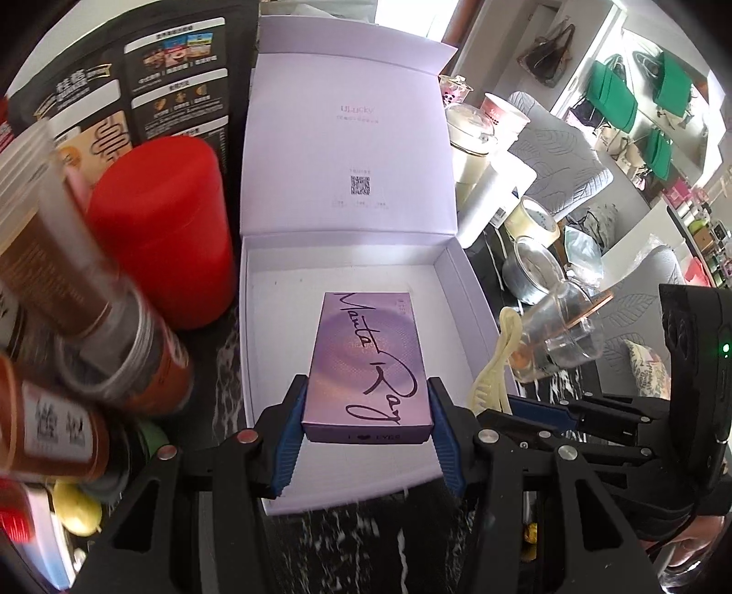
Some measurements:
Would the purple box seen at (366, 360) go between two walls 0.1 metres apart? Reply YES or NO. YES.
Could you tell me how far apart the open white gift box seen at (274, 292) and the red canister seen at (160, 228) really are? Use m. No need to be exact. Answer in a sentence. The direct distance between the open white gift box seen at (274, 292) and the red canister works out to 0.15 metres.
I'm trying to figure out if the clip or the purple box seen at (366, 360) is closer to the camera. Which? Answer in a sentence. Of the clip and the purple box seen at (366, 360), the one in front from the camera's view is the purple box.
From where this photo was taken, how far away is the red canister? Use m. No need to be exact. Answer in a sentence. The red canister has a depth from the camera of 0.13 metres.
